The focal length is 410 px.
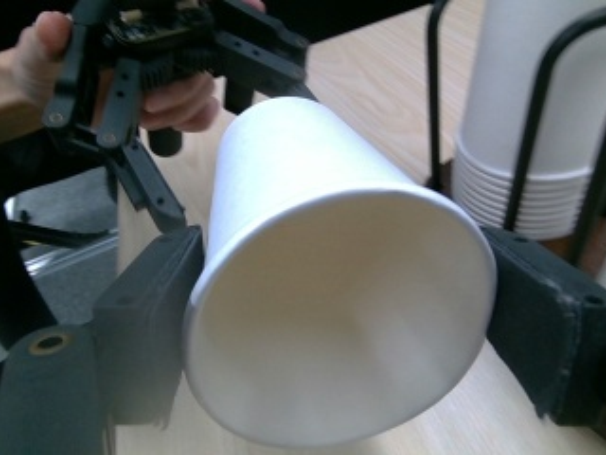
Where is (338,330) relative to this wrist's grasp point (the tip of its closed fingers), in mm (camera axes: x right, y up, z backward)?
(-1, -17, 18)

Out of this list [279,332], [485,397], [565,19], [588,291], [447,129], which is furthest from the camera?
[447,129]

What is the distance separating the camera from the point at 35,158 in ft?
1.268

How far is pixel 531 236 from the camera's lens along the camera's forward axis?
0.713 feet

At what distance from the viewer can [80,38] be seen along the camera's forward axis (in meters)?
0.179

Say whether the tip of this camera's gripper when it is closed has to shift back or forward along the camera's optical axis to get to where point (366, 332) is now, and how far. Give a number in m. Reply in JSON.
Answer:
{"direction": "back", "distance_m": 0.018}

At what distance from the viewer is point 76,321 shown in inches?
46.61

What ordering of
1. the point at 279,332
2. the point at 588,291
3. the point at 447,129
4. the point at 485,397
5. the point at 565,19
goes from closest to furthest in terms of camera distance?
the point at 588,291, the point at 279,332, the point at 565,19, the point at 485,397, the point at 447,129

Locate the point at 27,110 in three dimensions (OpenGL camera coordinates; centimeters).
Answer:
(-19.4, 8.2, -28.8)

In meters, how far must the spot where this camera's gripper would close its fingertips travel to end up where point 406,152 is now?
0.222

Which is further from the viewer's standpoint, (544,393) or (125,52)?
(125,52)

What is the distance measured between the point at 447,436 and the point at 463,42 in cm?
38.3

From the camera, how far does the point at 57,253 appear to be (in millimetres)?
1423

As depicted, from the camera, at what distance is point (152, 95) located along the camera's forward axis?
21.3 cm

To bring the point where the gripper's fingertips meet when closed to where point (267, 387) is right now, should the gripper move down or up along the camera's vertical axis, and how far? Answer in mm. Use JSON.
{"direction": "down", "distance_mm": 28}

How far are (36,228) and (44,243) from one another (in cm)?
5.5

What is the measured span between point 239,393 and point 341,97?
34.9 cm

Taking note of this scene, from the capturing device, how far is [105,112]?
0.554 ft

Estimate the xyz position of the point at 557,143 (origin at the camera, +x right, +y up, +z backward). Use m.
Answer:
(0.112, 0.037, -0.180)

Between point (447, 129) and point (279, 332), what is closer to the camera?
point (279, 332)

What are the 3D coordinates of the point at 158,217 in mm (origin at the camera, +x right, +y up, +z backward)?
(-56, 4, -158)

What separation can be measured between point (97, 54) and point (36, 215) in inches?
72.99

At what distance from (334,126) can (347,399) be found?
0.067 m

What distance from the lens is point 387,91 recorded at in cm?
38.1

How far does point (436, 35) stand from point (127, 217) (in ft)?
0.856

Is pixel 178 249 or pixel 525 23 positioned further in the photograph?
pixel 525 23

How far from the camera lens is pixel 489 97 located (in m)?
0.186
